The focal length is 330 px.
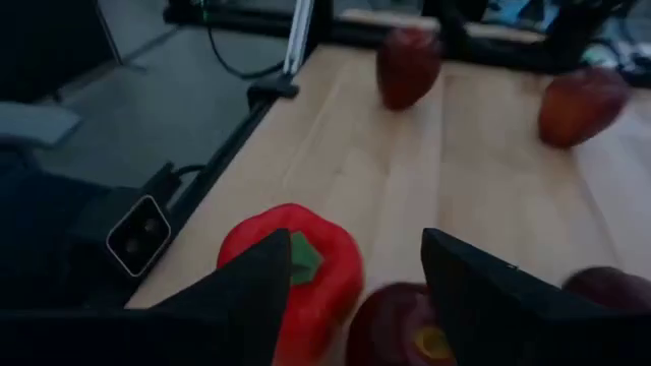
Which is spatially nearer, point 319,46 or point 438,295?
point 438,295

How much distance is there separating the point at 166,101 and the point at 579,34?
68.62 inches

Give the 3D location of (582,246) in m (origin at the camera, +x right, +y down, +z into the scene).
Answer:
(0.201, 0.049, 0.260)

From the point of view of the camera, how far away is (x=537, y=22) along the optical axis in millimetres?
574

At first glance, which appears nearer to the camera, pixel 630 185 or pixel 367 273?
pixel 367 273

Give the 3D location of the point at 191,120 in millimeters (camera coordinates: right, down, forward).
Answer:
(-663, -313, 1590)

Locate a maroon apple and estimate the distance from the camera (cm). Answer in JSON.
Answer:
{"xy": [402, 325], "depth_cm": 13.8}

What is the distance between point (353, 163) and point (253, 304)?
26.4 cm

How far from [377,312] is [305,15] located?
0.43m

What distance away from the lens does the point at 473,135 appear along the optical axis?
0.36 m

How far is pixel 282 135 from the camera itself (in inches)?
13.94

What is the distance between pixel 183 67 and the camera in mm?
1976

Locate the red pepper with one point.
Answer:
(295, 269)

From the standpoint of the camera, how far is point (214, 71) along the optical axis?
1944mm

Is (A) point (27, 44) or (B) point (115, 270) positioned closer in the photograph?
(B) point (115, 270)

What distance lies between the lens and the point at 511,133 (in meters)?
0.37

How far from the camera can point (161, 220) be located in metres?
0.23

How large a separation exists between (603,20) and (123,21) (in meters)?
2.58

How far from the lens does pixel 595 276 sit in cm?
18.1
